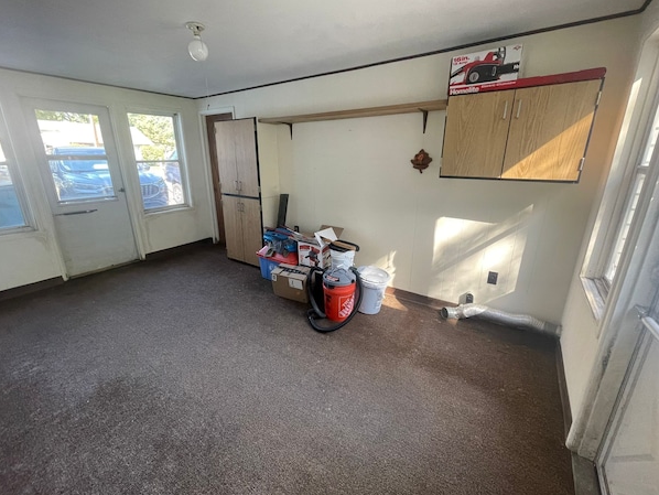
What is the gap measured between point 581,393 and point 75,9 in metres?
3.71

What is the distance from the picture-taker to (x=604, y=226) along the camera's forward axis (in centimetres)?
192

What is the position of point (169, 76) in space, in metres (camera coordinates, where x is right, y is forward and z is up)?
(-1.87, 3.24, 1.99)

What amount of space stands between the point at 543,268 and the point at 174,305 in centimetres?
355

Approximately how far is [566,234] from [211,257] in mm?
4377

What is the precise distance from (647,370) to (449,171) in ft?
5.24

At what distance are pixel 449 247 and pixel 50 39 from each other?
375cm

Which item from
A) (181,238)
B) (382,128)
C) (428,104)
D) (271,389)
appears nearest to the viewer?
(271,389)

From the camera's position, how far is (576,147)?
1.86 metres

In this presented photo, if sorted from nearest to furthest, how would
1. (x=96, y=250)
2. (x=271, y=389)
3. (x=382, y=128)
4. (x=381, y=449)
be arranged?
1. (x=381, y=449)
2. (x=271, y=389)
3. (x=382, y=128)
4. (x=96, y=250)

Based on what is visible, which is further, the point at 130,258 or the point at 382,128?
the point at 130,258

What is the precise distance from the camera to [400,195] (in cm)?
295

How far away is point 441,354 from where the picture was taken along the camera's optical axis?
231cm

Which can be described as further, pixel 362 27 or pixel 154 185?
pixel 154 185

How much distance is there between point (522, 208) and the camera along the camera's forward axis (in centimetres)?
239

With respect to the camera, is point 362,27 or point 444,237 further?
point 444,237

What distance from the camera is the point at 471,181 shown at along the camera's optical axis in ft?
8.38

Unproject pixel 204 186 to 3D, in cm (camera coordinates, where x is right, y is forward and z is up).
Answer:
(-219, 489, 106)

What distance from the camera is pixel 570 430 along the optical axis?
1.56 m

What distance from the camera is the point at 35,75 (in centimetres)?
304

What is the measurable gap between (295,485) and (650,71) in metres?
2.96

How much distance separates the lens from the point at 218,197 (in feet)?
16.4

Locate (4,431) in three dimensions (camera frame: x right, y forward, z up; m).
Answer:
(-1.90, 1.63, -1.07)
